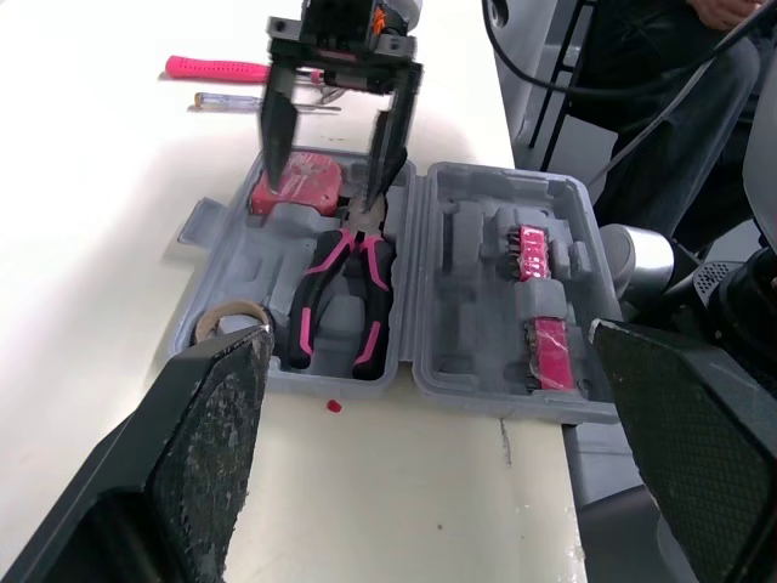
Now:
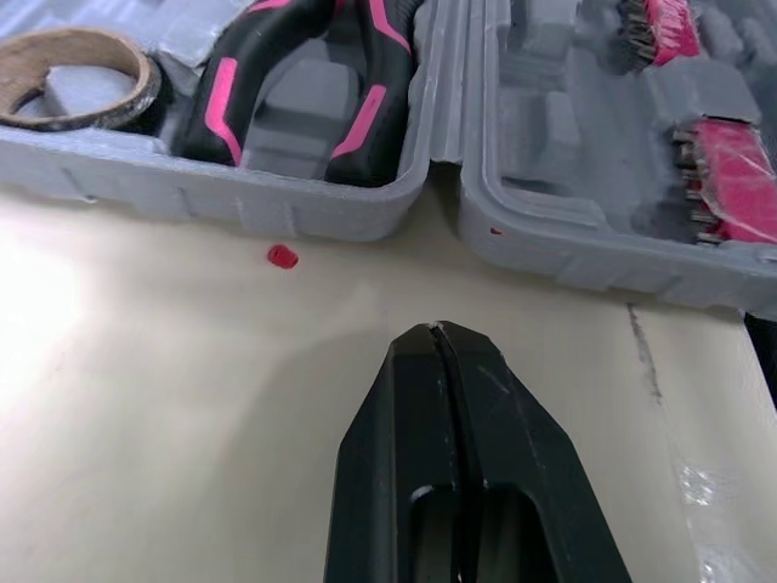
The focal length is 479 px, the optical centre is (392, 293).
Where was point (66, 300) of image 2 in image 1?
[74, 444]
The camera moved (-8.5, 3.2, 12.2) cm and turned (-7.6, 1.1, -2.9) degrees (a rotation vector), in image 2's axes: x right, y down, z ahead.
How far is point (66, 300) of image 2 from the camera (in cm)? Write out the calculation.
Match in image 1: (74, 444)
Lens distortion: small
Corrected for the turn = (74, 444) rotated by (7.6, -1.1, 2.9) degrees = (65, 362)
Shift in y = 362 - 300 = 62 px
Pixels from centre = 362 - 293 = 69 px
Depth = (focal length * move down - pixels from centre * move ahead) / shift = (479 * 3.2 - 69 * 12.2) / 62 = (1532.8 - 841.8) / 62 = 691 / 62 = 11.1 cm
